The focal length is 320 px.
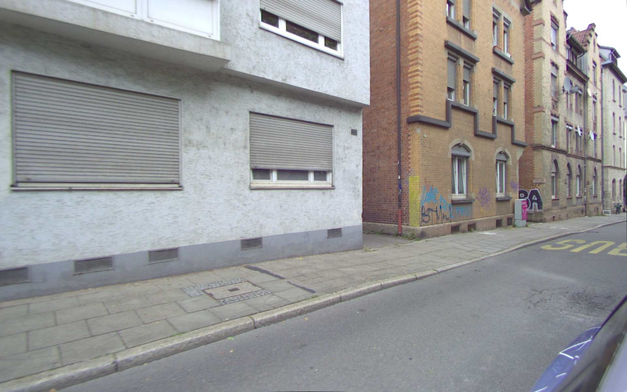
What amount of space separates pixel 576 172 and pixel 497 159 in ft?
46.7

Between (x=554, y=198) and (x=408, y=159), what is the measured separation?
15.4 meters

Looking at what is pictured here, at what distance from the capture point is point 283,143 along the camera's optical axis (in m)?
7.28

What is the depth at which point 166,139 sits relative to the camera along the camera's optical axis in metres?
5.62

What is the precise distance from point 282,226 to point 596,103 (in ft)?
110

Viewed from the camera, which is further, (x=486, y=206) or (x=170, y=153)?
(x=486, y=206)

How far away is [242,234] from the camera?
6.59m

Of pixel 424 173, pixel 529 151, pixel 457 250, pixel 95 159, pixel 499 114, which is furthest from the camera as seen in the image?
pixel 529 151

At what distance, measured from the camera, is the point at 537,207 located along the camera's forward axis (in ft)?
65.0

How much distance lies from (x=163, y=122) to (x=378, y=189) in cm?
852

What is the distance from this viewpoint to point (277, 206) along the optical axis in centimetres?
715

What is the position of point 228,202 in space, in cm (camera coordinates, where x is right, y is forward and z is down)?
(-160, 639, 19)

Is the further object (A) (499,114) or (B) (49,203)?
(A) (499,114)

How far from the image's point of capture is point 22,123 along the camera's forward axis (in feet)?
14.4

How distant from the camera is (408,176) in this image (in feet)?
37.2

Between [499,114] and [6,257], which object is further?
[499,114]

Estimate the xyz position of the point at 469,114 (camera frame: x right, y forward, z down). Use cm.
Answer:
(647, 1313, -304)

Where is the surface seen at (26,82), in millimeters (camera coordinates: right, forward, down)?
(-3875, 4437, -1450)

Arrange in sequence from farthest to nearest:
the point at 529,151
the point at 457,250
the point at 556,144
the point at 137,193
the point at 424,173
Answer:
the point at 556,144 > the point at 529,151 > the point at 424,173 > the point at 457,250 > the point at 137,193

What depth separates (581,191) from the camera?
87.5 ft

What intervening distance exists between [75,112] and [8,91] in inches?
29.5

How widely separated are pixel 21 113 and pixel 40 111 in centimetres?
20

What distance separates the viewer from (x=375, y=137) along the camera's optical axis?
489 inches
